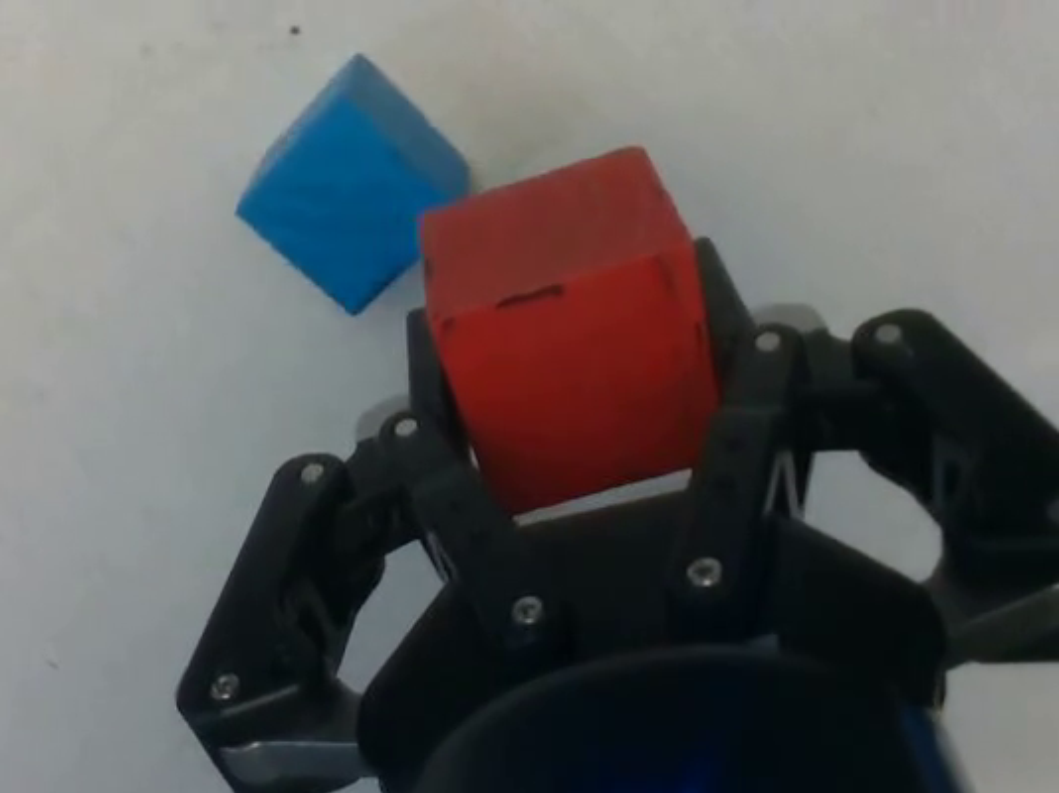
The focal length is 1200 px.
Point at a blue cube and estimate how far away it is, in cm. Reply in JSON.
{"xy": [350, 185], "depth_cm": 35.0}
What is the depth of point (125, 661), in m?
0.523
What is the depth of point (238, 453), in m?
0.462
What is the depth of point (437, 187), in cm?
35.2
